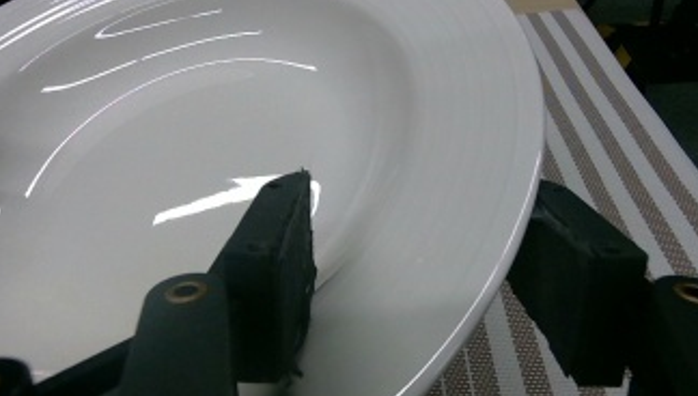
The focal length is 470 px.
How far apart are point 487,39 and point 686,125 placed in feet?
4.760

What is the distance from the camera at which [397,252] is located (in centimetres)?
8.4

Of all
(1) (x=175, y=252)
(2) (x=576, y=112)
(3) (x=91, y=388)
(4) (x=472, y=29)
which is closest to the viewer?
(3) (x=91, y=388)

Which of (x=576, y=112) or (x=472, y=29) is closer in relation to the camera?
(x=472, y=29)

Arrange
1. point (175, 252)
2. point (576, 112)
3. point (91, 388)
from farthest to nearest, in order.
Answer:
point (576, 112) > point (175, 252) > point (91, 388)

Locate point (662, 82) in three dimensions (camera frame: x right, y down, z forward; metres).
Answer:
(0.939, -0.345, 1.340)

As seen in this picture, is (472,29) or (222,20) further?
(222,20)

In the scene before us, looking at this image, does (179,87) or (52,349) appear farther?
(179,87)

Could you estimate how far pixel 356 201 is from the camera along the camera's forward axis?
0.377ft

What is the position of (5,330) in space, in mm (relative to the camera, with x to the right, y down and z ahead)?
(-84, 32, 119)

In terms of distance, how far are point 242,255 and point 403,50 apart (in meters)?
0.078

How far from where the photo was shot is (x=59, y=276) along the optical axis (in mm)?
136

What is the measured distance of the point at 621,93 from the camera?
33.5cm

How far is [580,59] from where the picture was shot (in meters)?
0.370

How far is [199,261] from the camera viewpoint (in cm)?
13.2

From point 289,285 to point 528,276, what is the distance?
44 millimetres

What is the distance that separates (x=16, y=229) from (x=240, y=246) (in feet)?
0.381

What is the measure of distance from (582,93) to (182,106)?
293 millimetres

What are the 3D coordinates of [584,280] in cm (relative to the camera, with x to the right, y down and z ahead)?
(3.5, 1.2, 6.9)

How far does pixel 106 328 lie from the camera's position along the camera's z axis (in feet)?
0.393

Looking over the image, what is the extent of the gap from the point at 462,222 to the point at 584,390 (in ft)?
0.574

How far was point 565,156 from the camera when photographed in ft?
0.988

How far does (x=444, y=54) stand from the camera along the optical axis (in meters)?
0.113
